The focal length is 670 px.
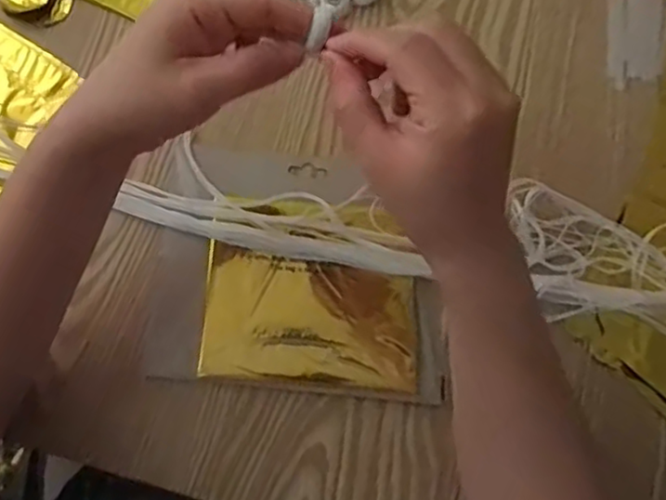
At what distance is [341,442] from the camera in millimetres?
445

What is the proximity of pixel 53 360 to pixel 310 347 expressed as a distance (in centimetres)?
17.2

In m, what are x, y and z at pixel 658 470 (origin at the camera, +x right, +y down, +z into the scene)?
(0.205, 0.140, 0.467)

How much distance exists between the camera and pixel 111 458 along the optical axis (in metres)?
0.425

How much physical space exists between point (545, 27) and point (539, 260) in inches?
7.24

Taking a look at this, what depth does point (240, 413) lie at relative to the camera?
442 millimetres

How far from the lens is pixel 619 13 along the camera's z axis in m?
0.531

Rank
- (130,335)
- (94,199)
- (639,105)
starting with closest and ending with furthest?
(94,199)
(130,335)
(639,105)

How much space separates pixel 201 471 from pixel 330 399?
0.095 metres

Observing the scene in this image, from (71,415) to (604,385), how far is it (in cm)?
35.0

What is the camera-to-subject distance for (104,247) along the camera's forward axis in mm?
453

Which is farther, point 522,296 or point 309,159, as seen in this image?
point 309,159

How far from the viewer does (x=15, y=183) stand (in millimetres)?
312

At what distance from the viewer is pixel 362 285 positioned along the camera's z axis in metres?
0.460

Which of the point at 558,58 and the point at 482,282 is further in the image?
the point at 558,58

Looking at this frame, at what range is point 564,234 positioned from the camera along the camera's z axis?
1.585ft

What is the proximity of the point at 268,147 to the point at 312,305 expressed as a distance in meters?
0.119

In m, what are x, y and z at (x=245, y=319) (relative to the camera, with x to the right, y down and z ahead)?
(-0.060, 0.047, 0.453)

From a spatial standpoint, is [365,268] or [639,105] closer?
[365,268]

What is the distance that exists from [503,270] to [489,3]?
278 millimetres

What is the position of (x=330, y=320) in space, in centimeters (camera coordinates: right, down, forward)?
(-0.3, 4.7, 45.6)

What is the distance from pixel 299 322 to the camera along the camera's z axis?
1.491ft

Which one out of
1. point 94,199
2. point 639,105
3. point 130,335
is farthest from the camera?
point 639,105
